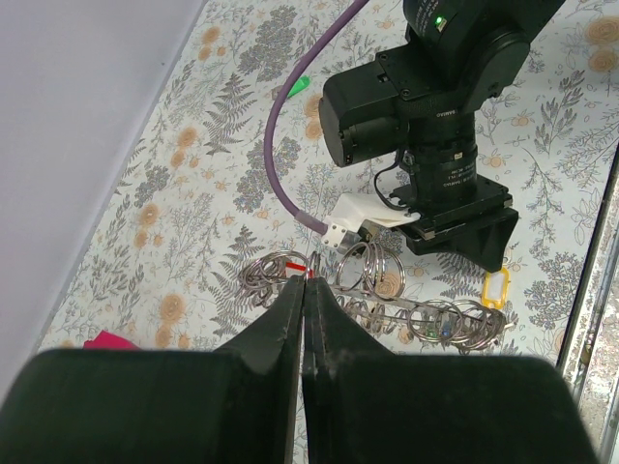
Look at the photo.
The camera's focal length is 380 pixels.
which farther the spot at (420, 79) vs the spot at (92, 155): the spot at (92, 155)
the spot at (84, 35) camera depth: 23 in
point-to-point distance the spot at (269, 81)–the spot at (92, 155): 13 in
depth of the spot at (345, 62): 22 in
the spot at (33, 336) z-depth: 25 in
